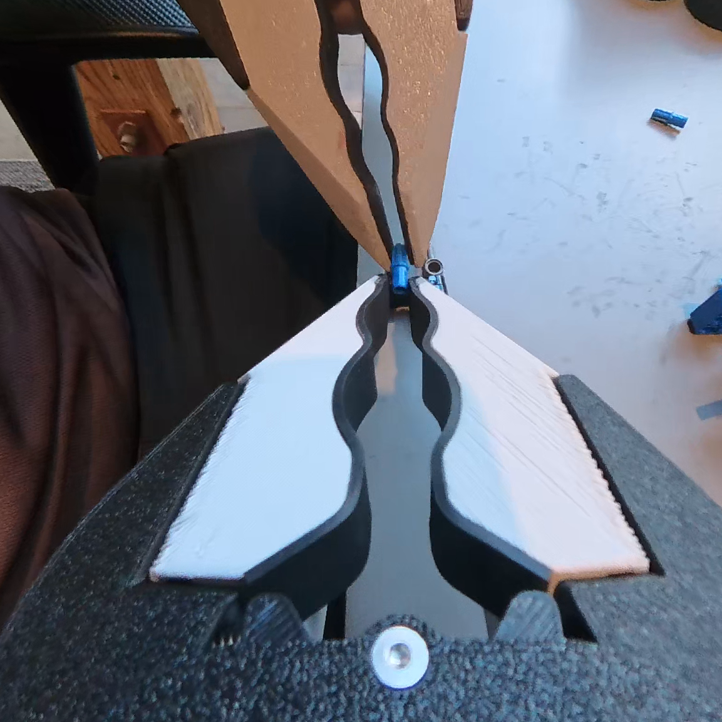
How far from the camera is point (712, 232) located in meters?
0.20

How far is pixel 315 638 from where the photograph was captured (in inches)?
5.93

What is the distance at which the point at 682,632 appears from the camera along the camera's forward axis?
0.06 m

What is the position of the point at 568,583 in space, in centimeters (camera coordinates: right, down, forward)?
(2.6, 2.8, 6.2)

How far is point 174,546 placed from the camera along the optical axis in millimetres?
70

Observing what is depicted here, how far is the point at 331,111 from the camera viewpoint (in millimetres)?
134

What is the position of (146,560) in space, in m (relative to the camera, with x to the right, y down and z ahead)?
(-0.027, 0.025, 0.069)

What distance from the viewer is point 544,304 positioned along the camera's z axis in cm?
19.1

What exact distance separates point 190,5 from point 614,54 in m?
0.22

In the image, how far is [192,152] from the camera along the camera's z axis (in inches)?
13.17

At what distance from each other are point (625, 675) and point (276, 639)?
0.04m

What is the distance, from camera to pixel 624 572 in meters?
0.06

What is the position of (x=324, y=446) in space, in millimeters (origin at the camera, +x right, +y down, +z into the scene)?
(-5, 13, 83)

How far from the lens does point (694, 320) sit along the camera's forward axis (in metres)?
0.18
